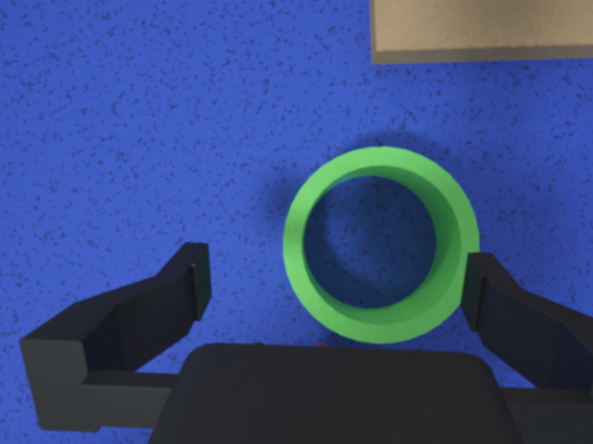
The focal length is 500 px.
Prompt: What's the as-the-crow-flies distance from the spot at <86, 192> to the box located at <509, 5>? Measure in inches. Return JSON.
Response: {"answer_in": 9.9}

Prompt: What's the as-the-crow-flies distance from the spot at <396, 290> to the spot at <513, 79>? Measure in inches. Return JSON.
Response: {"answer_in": 5.4}

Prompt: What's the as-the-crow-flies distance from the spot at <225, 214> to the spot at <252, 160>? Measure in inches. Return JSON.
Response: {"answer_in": 1.4}

